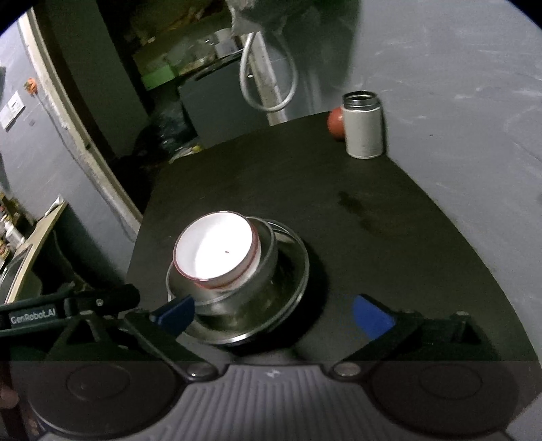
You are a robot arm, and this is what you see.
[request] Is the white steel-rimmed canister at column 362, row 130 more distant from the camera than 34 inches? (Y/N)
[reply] N
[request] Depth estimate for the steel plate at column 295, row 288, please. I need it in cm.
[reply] Approximately 23.1 centimetres.
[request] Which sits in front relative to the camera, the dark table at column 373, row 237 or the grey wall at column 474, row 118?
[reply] That would be the grey wall.
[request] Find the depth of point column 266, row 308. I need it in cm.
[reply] Depth: 23.0 centimetres.
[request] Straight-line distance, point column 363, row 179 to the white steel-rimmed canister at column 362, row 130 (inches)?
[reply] 3.5 inches
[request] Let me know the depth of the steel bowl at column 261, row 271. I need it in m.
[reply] I'd say 0.229 metres.
